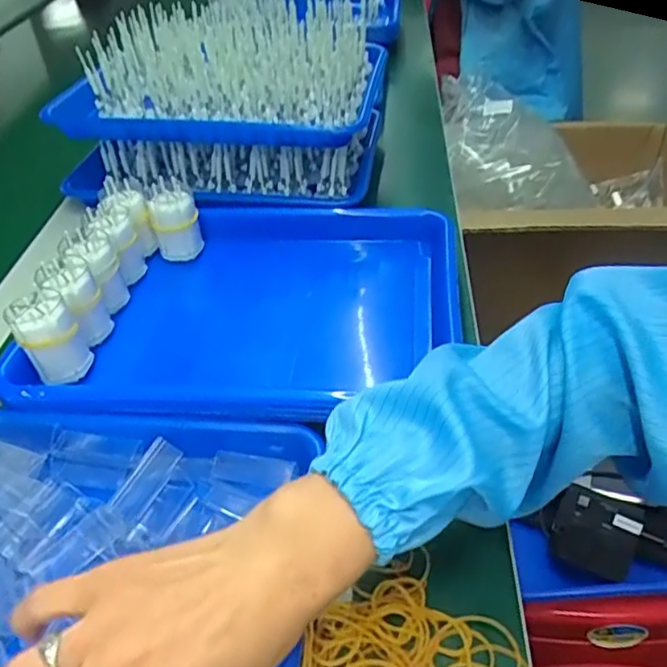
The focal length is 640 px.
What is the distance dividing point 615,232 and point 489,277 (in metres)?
0.196

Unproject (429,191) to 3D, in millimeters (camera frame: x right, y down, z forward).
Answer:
(118, -174, 781)

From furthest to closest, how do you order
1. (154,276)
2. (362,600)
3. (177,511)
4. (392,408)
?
(154,276), (177,511), (362,600), (392,408)

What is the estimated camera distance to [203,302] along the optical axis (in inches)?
24.90

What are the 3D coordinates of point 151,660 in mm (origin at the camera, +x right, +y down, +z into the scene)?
(-72, 129, 253)

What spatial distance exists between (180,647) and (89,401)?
227mm

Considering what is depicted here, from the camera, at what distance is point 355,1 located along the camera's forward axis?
104.3 cm

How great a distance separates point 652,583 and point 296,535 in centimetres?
48.7

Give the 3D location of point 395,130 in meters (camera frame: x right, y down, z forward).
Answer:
(0.079, -0.259, 0.814)

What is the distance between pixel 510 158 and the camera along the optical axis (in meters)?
1.063

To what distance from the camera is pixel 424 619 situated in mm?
337

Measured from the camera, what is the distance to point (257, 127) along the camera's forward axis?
0.622 meters

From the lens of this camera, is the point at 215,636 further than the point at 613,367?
No

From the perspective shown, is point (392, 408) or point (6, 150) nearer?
point (392, 408)

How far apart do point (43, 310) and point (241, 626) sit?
0.285 m

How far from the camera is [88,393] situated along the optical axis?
1.455 ft

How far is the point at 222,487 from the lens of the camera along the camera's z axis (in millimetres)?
410

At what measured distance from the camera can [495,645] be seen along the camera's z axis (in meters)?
0.333

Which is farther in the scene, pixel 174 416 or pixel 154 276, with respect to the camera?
pixel 154 276

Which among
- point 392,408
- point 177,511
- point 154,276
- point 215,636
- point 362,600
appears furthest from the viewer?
point 154,276

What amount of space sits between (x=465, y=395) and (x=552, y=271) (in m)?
0.763

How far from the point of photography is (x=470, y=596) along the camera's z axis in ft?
1.200

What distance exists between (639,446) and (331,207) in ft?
1.276
